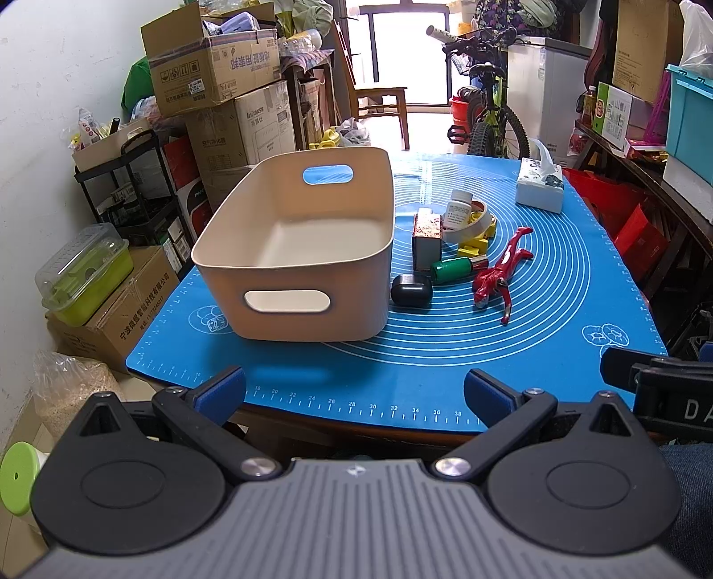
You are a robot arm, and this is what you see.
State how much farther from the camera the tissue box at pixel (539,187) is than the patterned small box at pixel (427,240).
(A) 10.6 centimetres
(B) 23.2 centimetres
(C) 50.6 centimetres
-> A
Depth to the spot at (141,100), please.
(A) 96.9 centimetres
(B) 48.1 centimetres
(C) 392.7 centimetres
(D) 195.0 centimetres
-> A
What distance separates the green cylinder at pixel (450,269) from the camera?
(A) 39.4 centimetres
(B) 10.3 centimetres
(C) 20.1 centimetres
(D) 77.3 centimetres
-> A
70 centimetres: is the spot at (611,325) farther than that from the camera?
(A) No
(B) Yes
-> A
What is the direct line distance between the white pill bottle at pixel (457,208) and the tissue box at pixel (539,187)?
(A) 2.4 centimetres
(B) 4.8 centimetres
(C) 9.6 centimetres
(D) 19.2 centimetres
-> D
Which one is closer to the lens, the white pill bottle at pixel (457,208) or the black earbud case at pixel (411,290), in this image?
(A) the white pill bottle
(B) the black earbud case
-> B
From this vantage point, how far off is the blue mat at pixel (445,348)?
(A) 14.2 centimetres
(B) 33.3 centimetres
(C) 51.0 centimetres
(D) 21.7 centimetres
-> B
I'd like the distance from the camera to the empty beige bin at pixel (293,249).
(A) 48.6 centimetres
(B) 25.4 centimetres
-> A
